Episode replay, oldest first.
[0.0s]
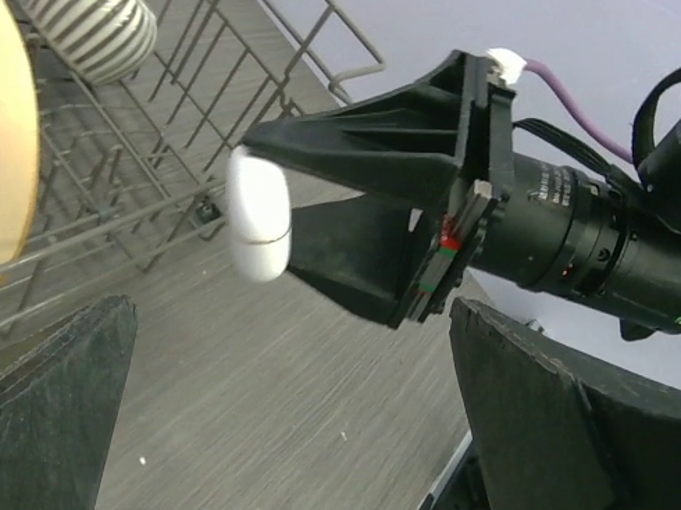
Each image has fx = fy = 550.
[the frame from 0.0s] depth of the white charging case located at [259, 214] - 19.1 centimeters.
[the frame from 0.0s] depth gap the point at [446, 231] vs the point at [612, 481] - 13.9 centimeters.
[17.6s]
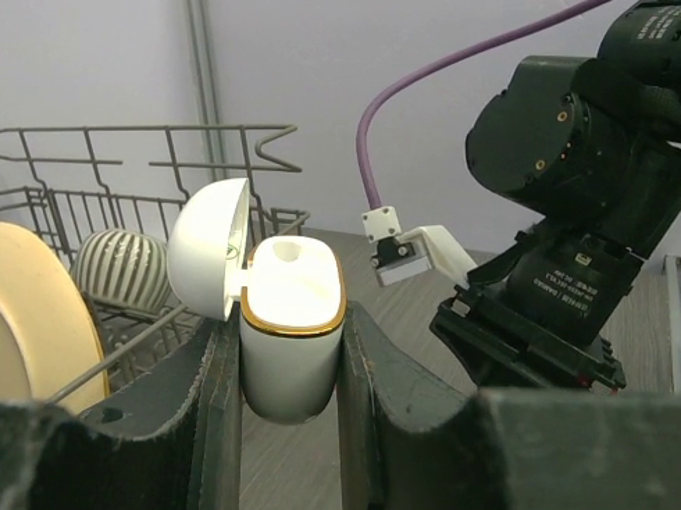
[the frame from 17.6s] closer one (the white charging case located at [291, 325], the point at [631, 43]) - The white charging case located at [291, 325].
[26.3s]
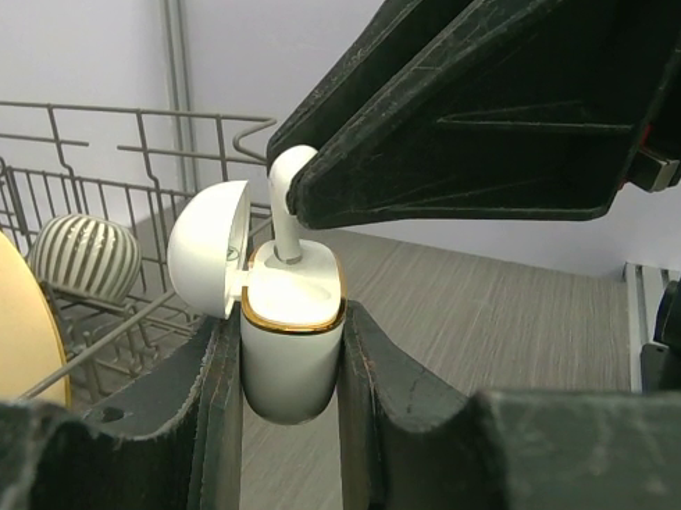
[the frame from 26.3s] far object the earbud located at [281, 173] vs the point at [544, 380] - The point at [544, 380].
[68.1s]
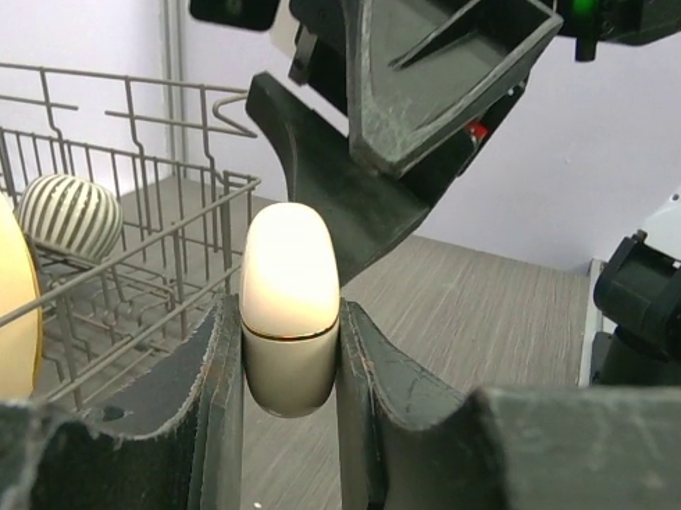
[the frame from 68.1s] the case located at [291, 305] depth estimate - 11.3 centimeters.
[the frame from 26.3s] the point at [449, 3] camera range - 13.2 centimeters.
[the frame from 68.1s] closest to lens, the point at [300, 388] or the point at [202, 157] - The point at [300, 388].
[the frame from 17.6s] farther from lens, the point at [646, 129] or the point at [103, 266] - The point at [103, 266].
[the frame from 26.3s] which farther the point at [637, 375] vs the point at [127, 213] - The point at [127, 213].
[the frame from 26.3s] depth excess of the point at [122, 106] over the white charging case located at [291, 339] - 71.7 centimeters.
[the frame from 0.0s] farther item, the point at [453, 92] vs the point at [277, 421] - The point at [277, 421].
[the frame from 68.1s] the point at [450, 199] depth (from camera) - 81.3 centimeters.
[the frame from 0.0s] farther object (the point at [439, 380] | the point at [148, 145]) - The point at [439, 380].
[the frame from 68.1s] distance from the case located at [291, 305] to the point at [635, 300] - 41.0 centimeters.
